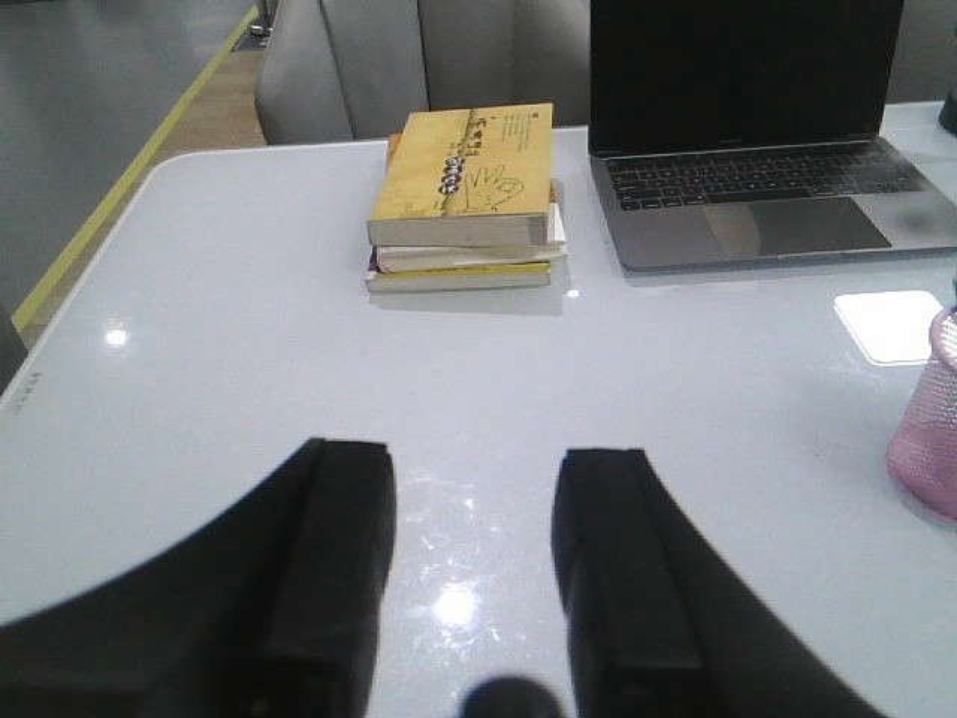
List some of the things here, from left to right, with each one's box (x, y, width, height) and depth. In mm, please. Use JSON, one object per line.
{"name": "gray chair", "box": [256, 0, 333, 144], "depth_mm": 1030}
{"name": "yellow book", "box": [366, 256, 184, 36], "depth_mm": 600}
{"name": "yellow book", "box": [368, 103, 184, 144], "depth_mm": 625}
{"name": "laptop", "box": [589, 0, 368, 272], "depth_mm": 760}
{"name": "white square sticker", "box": [834, 290, 108, 75], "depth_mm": 542}

